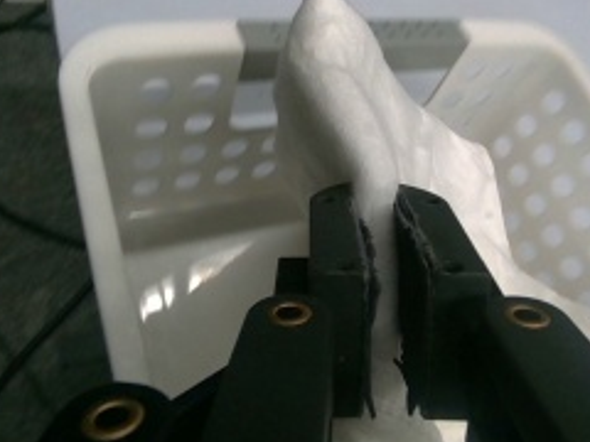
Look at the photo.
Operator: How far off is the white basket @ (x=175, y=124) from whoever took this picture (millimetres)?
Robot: 159 millimetres
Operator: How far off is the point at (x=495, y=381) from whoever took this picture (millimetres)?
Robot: 65 millimetres
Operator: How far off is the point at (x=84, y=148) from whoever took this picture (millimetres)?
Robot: 118 millimetres
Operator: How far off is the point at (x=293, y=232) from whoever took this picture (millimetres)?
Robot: 208 millimetres
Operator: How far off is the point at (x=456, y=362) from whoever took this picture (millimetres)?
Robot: 76 millimetres
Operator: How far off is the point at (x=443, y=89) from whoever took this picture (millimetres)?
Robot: 193 millimetres
